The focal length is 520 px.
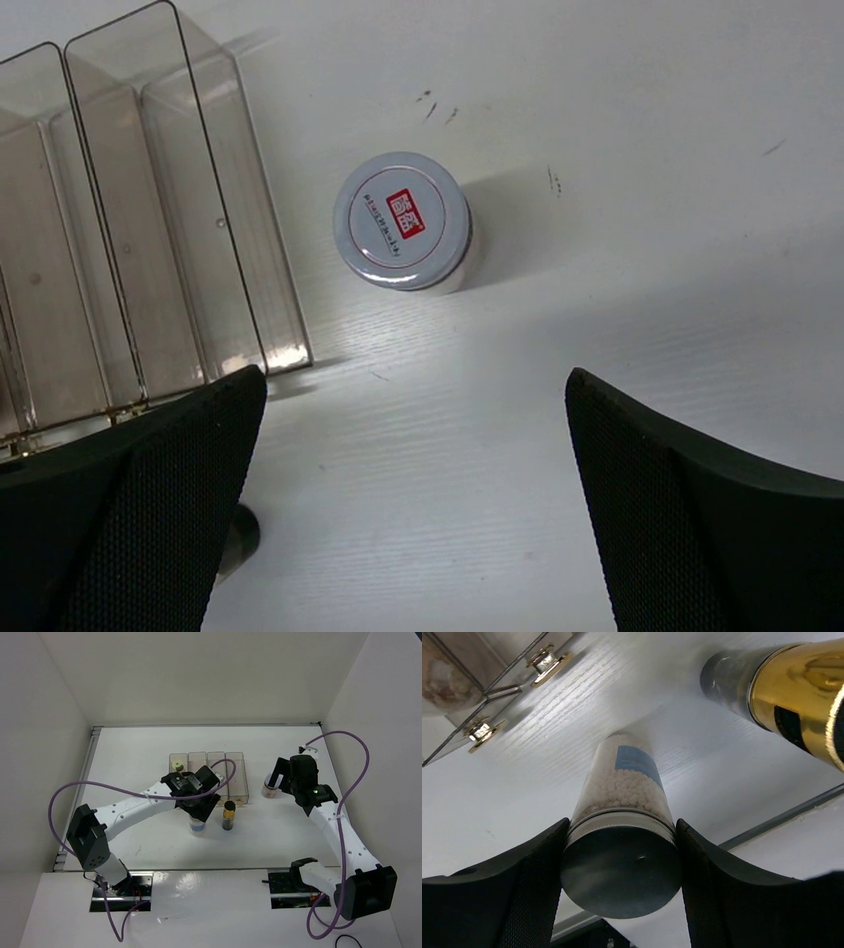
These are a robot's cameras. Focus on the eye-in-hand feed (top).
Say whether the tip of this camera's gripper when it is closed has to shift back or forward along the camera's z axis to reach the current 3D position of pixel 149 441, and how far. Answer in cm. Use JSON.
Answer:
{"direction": "back", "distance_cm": 5.8}

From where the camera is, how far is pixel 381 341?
0.329 m

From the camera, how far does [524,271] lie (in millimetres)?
312

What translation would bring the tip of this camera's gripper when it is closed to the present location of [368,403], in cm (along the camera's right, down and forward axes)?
(-3.6, 3.9, 18.1)

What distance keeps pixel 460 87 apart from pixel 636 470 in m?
0.280

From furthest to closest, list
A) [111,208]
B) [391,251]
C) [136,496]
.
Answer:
[111,208]
[391,251]
[136,496]

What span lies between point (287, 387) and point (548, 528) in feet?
0.612

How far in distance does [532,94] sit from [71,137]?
1.076 ft

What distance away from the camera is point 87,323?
0.369 metres

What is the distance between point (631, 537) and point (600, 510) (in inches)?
0.72

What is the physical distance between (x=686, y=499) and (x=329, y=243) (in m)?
0.288

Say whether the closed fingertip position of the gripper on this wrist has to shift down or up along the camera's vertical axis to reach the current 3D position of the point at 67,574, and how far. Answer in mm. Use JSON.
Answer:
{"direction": "down", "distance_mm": 17}

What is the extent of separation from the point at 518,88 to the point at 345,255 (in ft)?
0.534

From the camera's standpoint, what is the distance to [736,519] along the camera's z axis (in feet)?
0.210

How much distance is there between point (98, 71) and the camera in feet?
1.171

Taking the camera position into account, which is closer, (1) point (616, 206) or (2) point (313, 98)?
(1) point (616, 206)

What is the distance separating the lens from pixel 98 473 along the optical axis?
77mm

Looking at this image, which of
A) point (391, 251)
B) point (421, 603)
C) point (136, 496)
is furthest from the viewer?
point (421, 603)

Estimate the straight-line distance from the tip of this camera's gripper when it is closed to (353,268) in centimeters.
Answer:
9.7

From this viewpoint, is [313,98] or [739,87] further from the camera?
[313,98]

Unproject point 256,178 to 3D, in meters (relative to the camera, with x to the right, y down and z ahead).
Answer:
(-0.118, -0.090, 0.344)

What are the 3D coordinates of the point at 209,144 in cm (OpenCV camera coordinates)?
(-15.2, -11.5, 35.1)

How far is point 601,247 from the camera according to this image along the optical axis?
30.3cm

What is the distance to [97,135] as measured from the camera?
368mm

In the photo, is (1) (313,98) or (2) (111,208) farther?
(2) (111,208)

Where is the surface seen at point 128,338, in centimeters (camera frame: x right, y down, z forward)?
(-21.5, 1.9, 36.3)

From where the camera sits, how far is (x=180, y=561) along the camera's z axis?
101 millimetres
